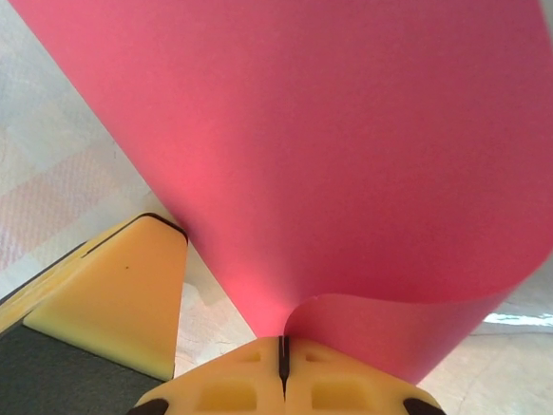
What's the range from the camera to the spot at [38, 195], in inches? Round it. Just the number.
7

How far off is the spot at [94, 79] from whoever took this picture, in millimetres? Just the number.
95

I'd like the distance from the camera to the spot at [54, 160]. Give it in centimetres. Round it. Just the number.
14

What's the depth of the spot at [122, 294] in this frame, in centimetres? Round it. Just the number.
9

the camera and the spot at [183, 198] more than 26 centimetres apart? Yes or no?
No

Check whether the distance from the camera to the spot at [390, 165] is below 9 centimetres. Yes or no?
Yes

